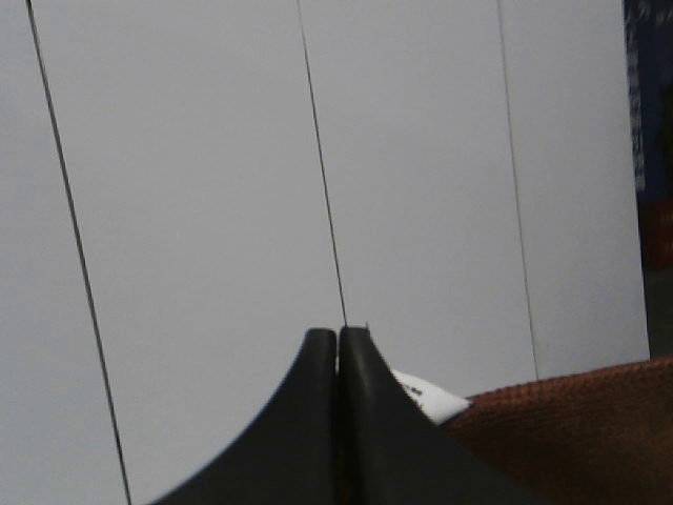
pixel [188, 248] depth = 554 millimetres
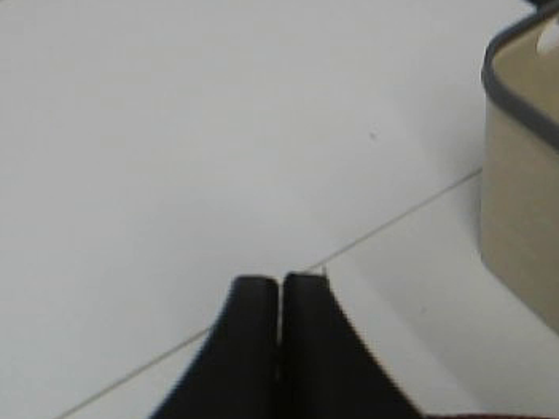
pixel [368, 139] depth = 801 millimetres
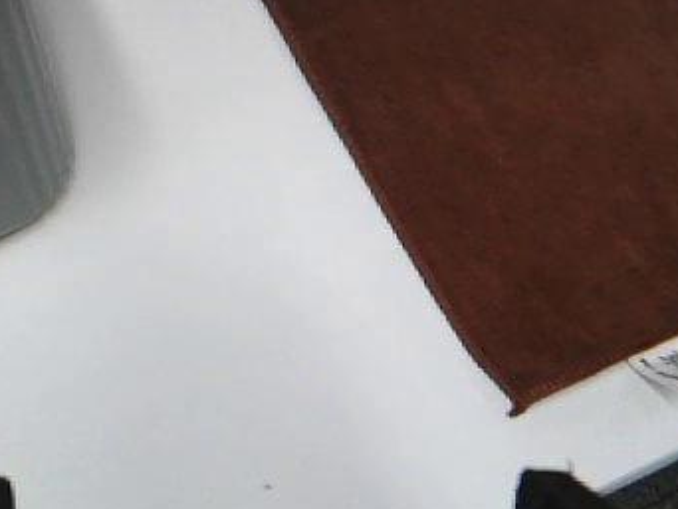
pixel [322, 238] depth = 405 millimetres
